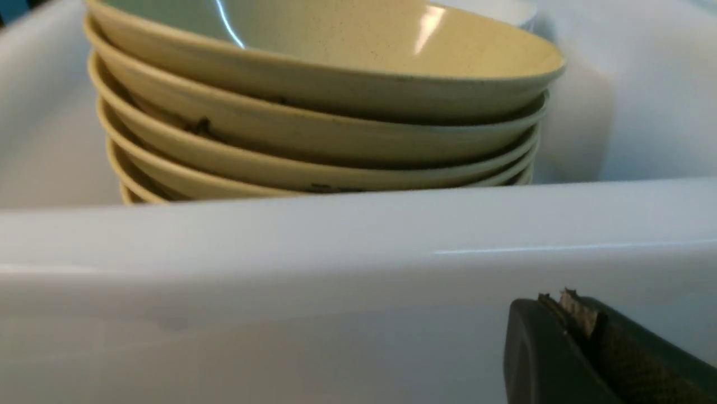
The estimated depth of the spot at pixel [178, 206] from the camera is 0.134 metres.
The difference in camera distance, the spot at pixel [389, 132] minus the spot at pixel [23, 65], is -0.096 metres.
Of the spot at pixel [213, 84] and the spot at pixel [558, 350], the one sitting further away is the spot at pixel [213, 84].
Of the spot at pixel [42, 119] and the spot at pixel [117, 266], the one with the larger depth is the spot at pixel [42, 119].
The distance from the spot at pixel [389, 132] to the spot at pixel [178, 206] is 0.072 metres.
